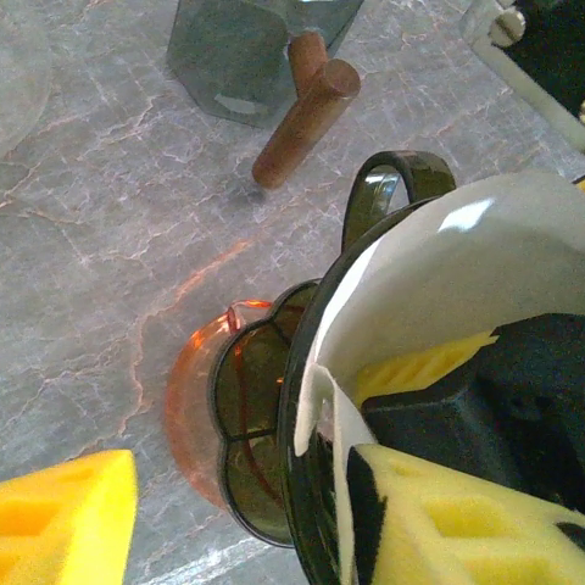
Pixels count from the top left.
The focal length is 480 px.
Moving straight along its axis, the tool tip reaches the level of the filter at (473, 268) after 0.030 metres.
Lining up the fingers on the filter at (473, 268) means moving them 0.052 metres to the right and 0.031 metres up.
